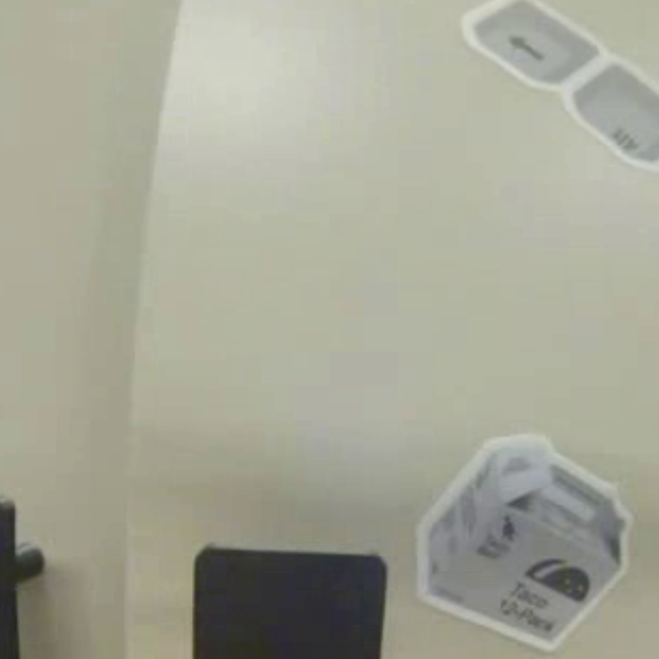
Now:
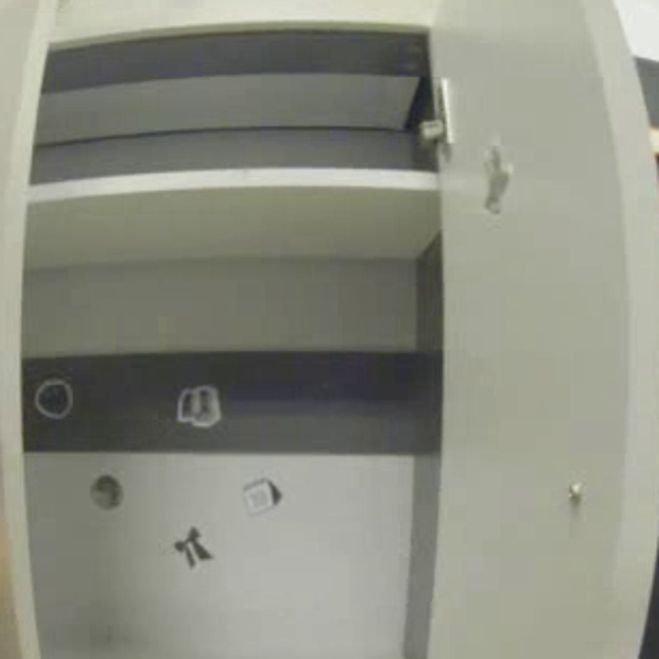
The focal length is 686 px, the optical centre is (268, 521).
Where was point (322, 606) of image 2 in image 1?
out of view
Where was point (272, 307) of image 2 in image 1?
hidden
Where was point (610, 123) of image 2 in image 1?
moved
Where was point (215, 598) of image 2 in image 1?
out of view
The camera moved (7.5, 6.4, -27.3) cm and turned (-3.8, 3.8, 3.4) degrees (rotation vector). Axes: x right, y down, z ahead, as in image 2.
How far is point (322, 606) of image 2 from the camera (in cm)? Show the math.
In image 1: out of view, so can't triangulate
Depth by eye ≈ 80.1 cm
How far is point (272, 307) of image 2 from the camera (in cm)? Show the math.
In image 1: hidden, so can't triangulate
Depth by eye ≈ 71.5 cm
